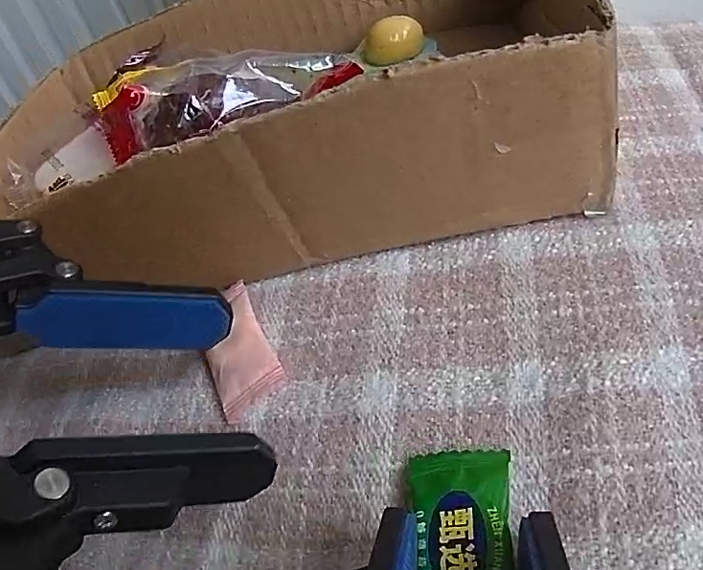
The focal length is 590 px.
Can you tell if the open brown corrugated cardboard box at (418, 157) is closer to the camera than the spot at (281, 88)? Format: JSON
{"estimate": true}
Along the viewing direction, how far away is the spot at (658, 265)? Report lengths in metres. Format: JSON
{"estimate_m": 0.152}
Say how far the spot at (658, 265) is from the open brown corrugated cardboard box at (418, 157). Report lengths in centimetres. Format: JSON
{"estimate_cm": 7.4}
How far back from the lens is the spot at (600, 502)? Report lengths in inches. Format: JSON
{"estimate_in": 4.5}
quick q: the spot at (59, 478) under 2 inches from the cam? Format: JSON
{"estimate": false}
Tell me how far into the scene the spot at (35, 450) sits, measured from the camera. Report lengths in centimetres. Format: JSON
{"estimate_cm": 9.8}
